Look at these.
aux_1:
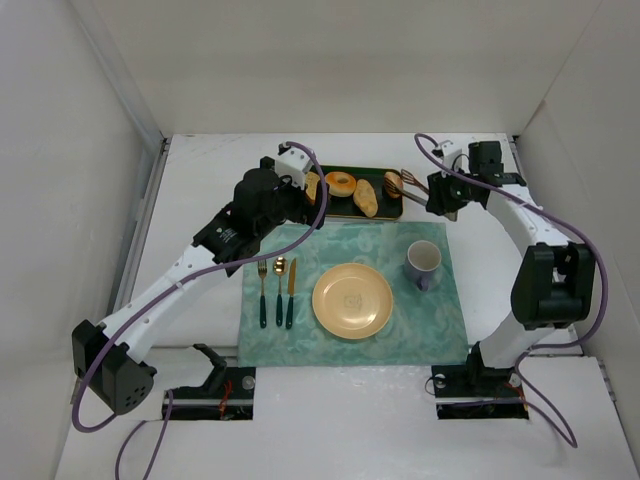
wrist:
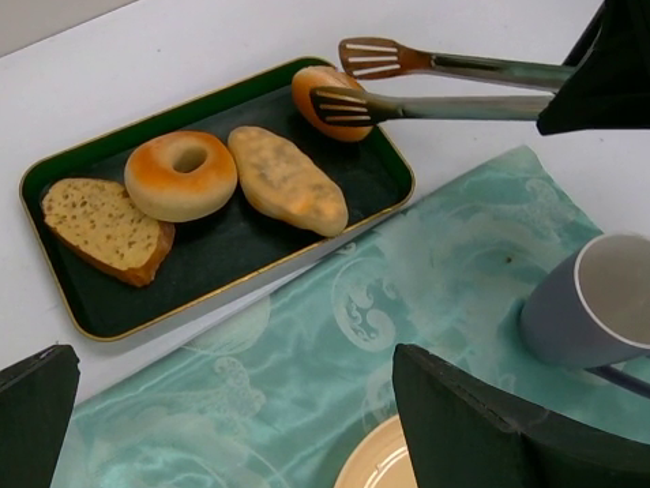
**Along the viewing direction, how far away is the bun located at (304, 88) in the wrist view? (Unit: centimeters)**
46.8

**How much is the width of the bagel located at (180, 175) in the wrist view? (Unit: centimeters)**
9.2

